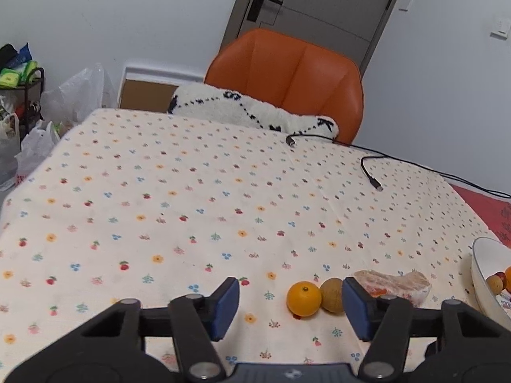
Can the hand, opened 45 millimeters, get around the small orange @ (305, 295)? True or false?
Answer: true
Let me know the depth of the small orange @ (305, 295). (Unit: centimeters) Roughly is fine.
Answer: about 20 centimeters
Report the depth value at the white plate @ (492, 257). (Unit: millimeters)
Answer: about 350 millimeters
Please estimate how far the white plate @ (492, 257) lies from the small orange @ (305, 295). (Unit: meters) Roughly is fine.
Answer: about 0.32 meters
